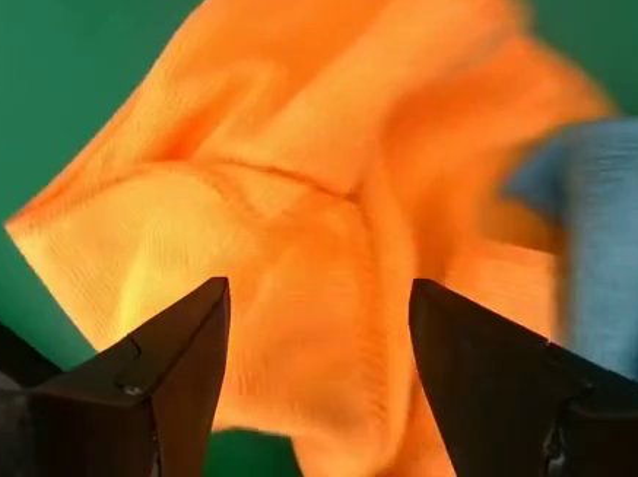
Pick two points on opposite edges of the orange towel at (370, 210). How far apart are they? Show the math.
Real span ≈ 14.4 cm
Edge pixels: (155, 63), (547, 330)
Apparent span = √((547 − 155)² + (330 − 63)²) = 474 px
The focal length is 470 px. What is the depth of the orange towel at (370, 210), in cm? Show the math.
Depth = focal length × real span ÷ apparent span = 470 × 14.4 ÷ 474 = 14.3 cm
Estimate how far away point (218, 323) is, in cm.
9.0
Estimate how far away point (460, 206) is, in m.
0.149
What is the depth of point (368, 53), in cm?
13.7
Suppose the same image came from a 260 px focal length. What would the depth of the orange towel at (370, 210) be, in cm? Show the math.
Depth = focal length × real span ÷ apparent span = 260 × 14.4 ÷ 474 = 7.9 cm
